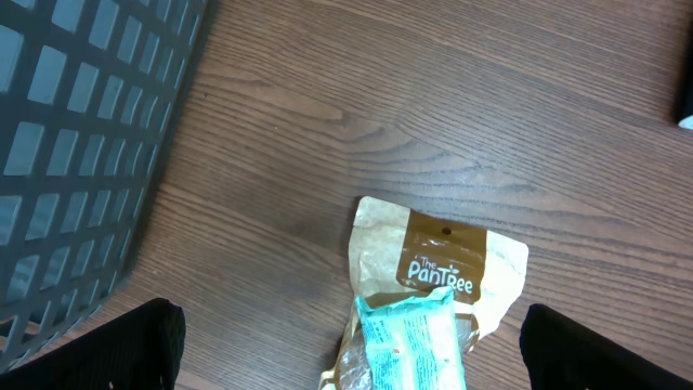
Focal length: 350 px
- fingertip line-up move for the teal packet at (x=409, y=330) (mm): 47 to the right, then 137 down
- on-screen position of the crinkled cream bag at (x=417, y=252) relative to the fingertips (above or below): above
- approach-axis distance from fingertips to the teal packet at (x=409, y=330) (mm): 123
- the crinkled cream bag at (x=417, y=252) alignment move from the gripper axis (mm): 56 to the right, then 94 down
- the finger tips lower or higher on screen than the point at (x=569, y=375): higher
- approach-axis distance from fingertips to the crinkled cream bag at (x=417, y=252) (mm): 163
